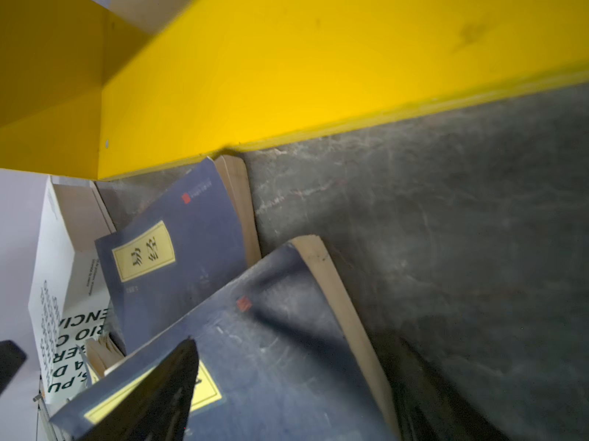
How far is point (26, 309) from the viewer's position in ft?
1.678

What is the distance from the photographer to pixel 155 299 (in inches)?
7.91

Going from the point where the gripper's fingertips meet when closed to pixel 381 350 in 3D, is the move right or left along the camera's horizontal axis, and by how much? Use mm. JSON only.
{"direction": "right", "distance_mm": 37}

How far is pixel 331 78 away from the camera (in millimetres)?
104

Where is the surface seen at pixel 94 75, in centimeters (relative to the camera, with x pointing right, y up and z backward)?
(-22.9, 15.5, -27.7)

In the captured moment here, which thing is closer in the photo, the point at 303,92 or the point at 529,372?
the point at 529,372

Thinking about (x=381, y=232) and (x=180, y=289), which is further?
(x=180, y=289)

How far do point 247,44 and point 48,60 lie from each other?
25.8 cm

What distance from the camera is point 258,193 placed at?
0.477 ft

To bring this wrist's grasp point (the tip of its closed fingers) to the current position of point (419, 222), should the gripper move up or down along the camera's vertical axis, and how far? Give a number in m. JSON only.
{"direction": "up", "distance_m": 0.047}

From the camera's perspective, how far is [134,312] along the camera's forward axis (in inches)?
8.72

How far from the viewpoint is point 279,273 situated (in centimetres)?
10.0

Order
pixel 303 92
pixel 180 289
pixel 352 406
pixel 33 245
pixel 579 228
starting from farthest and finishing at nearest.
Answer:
pixel 33 245
pixel 180 289
pixel 303 92
pixel 352 406
pixel 579 228

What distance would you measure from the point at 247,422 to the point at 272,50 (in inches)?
6.61

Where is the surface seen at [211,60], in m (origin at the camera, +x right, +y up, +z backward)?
(-0.053, 0.097, -0.156)

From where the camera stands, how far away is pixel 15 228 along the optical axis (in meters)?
0.485

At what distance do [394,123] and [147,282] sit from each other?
21.4 centimetres

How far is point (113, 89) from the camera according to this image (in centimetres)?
26.5

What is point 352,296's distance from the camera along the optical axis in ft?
0.360

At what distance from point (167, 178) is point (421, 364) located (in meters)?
0.217

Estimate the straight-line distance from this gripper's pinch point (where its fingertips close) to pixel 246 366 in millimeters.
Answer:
28

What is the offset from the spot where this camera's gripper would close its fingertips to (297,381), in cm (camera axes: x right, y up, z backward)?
(0.3, -1.2, -0.4)

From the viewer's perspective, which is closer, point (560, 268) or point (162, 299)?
point (560, 268)

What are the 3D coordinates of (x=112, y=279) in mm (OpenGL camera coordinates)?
(-171, -52, -233)

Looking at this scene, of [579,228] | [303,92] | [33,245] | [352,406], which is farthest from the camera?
[33,245]

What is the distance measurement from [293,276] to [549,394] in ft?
0.267
